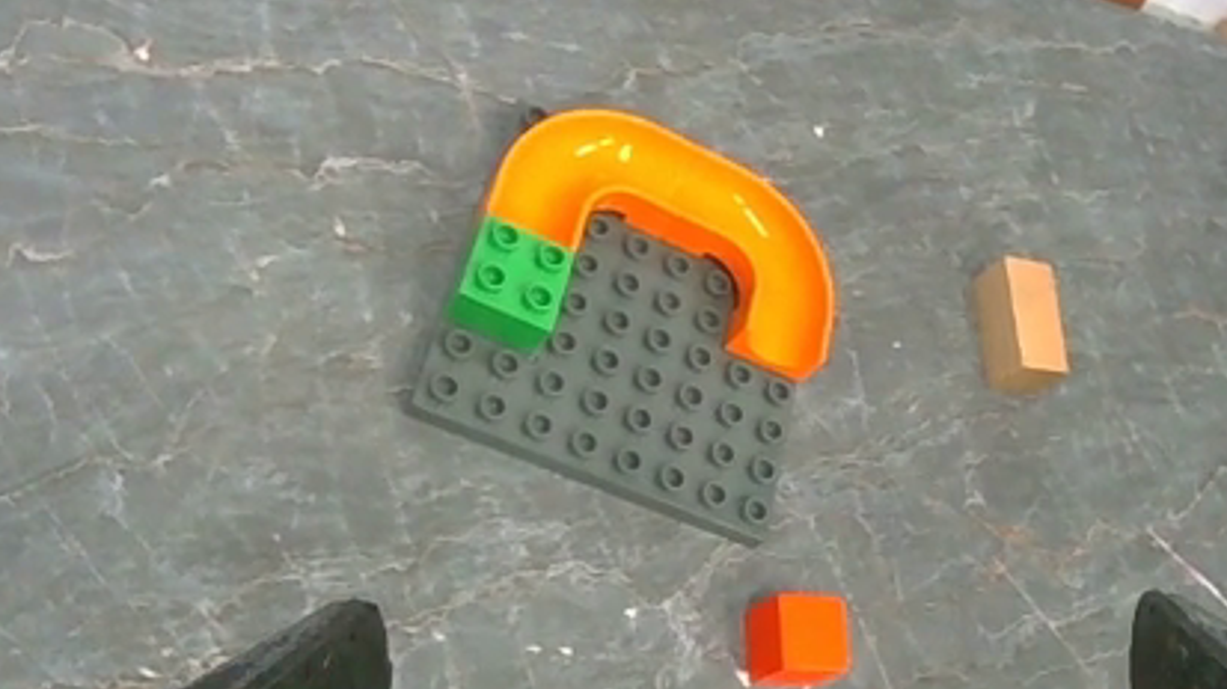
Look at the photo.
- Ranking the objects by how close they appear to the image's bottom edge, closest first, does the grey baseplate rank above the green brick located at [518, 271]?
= yes
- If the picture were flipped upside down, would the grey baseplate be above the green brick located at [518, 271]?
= yes
